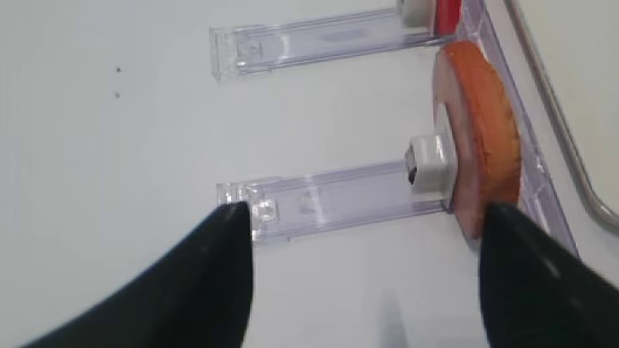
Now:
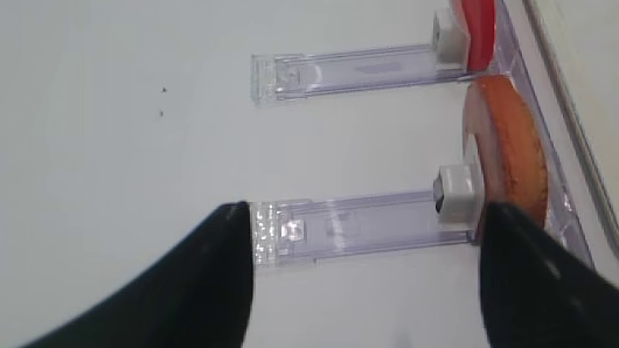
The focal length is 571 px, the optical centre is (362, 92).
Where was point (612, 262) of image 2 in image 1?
[585, 221]
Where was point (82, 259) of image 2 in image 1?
[44, 255]
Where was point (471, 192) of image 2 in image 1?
[443, 162]
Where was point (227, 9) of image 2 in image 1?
out of view
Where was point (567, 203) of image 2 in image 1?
[539, 165]
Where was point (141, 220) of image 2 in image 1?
[104, 209]
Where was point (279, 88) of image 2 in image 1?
[241, 62]
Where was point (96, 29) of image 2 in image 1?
[39, 9]
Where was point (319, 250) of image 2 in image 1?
[293, 228]
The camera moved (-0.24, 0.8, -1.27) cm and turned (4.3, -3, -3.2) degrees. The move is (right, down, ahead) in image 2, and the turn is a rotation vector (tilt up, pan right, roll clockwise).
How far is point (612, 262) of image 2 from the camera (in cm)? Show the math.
In image 1: (585, 221)
Lens distortion: small
Corrected for the turn = (585, 221) rotated by (-4.3, 3, 3.2) degrees = (616, 284)
Shift in y = 284 − 262 = 22 px
Pixels from centre = 284 − 92 = 192 px
Depth = (focal length × move down − pixels from centre × move ahead) ÷ shift = (571 × 0.8 − 192 × (-1.27)) ÷ 22 = (456.8 − (-243.84)) ÷ 22 = 700.64 ÷ 22 = 31.8 cm
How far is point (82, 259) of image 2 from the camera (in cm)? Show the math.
In image 1: (44, 255)
Lens distortion: small
Corrected for the turn = (44, 255) rotated by (-4.3, 3, 3.2) degrees = (66, 280)
Shift in y = 280 − 259 = 21 px
Pixels from centre = 280 − 92 = 188 px
Depth = (focal length × move down − pixels from centre × move ahead) ÷ shift = (571 × 0.8 − 188 × (-1.27)) ÷ 21 = (456.8 − (-238.76)) ÷ 21 = 695.56 ÷ 21 = 33.1 cm
